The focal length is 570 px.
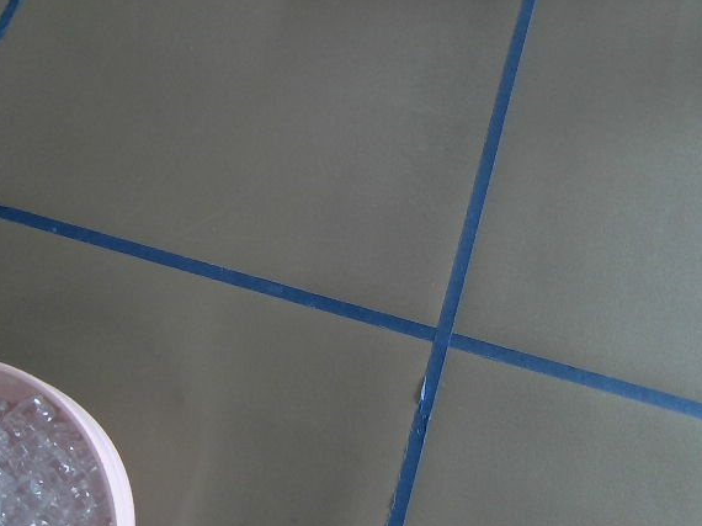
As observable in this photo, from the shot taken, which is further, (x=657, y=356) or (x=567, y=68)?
(x=567, y=68)

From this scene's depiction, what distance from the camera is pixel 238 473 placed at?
1.228 feet

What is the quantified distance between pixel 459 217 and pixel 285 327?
148mm

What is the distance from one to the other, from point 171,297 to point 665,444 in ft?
1.14

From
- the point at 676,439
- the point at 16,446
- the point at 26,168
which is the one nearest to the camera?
the point at 16,446

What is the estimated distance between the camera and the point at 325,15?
45.3cm

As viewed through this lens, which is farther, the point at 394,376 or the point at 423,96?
the point at 423,96

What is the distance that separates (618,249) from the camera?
15.91 inches

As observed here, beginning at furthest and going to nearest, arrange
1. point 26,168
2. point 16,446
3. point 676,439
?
point 26,168, point 676,439, point 16,446

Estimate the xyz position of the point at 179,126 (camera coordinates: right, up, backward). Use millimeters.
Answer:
(-131, 104, -432)

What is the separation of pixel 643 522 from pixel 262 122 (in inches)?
14.87

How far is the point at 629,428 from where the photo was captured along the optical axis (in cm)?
37.7

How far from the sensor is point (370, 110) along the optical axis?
0.43m

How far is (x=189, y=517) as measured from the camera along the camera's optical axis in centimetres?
36.8

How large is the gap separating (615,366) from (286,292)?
230mm

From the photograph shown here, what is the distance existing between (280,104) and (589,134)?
0.769 feet

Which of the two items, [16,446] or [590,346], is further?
[590,346]

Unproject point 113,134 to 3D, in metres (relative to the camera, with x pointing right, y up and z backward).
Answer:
(-0.180, 0.097, -0.431)

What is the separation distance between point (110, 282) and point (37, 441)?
0.375 feet

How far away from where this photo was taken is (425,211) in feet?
1.35

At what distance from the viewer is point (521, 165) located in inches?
16.53

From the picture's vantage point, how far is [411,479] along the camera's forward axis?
1.219 ft

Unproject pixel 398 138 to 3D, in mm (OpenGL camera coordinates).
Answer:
(36, 94, -427)
